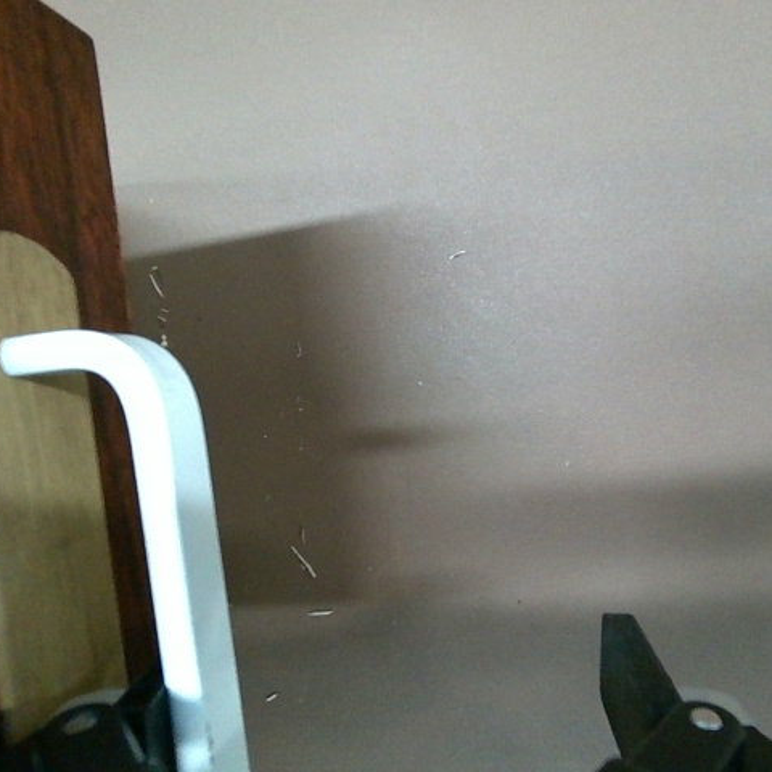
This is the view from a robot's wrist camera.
To bring the tool in line with the white bar handle @ column 182, row 533, nudge it left.
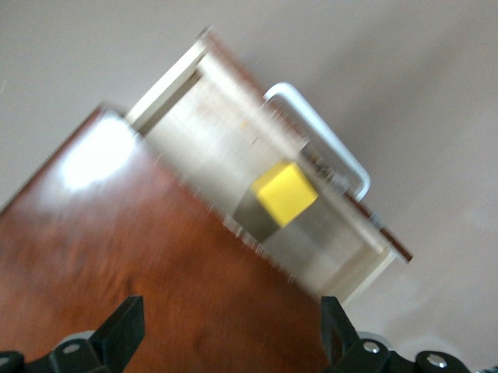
To bring the tool in line with the handle @ column 318, row 131, nudge it right.
